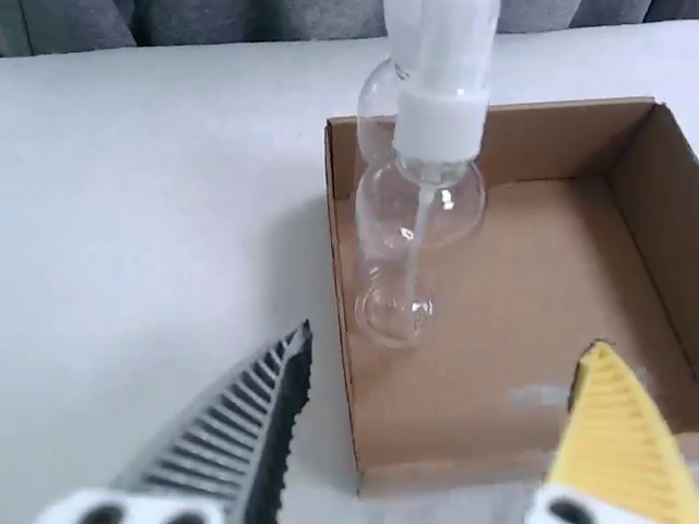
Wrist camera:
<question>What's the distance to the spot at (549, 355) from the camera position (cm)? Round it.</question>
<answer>22</answer>
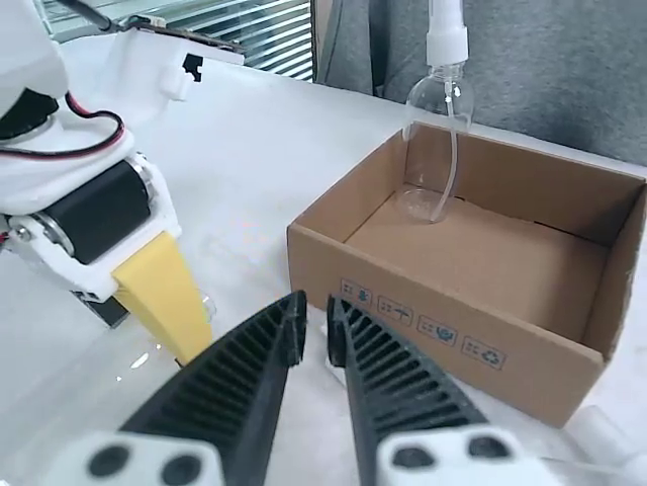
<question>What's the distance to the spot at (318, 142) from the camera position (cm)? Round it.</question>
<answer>41</answer>
